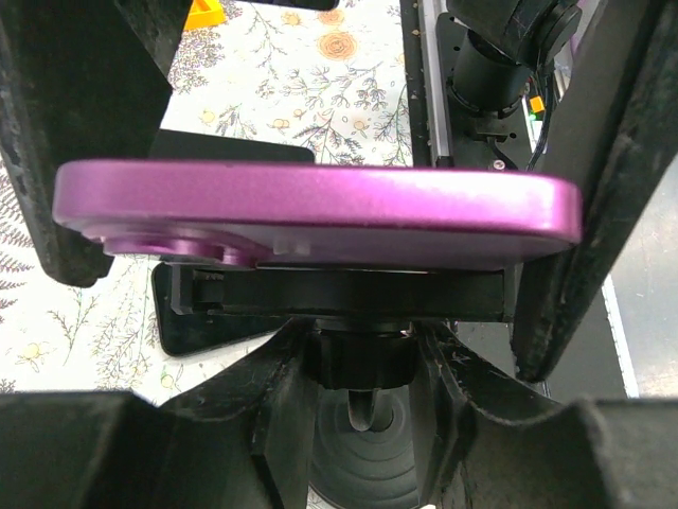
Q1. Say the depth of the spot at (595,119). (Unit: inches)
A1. 2.5 inches

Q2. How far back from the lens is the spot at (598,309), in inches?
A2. 13.0 inches

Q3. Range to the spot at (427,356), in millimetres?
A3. 105 millimetres

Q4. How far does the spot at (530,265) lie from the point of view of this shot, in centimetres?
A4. 8.0 centimetres

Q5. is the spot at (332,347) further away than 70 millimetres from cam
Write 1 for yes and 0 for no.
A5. 1

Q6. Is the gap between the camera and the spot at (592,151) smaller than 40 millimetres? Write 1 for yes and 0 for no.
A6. 0

